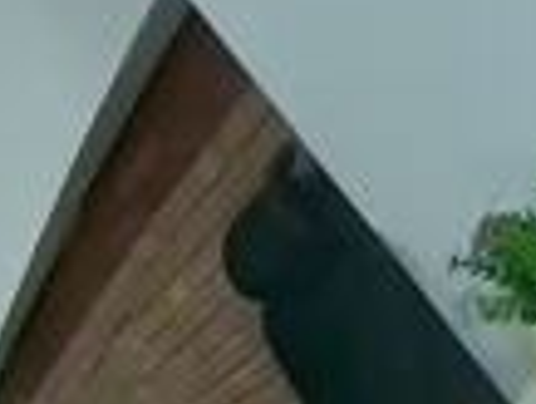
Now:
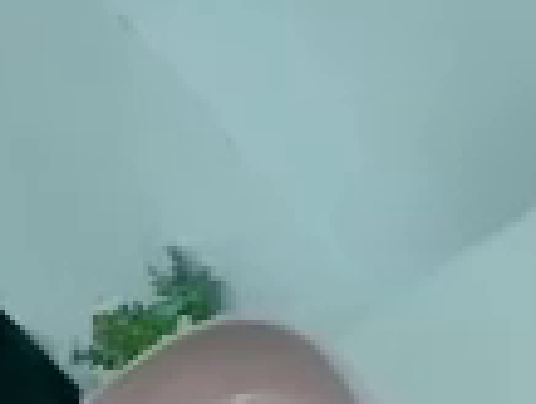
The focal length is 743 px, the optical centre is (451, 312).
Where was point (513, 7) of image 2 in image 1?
out of view
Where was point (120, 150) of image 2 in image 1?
[523, 48]
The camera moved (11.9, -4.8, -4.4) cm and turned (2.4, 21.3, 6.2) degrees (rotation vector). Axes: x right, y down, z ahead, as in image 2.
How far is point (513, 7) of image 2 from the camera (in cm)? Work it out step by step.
In image 1: out of view, so can't triangulate
Estimated depth ≈ 73.8 cm
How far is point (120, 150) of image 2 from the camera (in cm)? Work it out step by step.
In image 1: (523, 48)
Lens distortion: too large to triangulate
Estimated depth ≈ 68.2 cm
